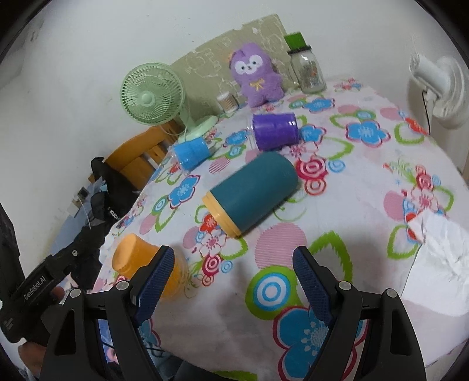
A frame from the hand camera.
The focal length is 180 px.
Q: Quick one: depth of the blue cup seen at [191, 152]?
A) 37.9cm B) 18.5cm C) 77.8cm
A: A
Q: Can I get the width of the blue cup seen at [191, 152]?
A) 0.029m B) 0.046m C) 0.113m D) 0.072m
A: D
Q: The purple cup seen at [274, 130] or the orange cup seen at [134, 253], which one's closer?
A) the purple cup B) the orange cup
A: B
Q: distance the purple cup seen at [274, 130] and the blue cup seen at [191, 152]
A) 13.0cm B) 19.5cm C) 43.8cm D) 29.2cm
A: B
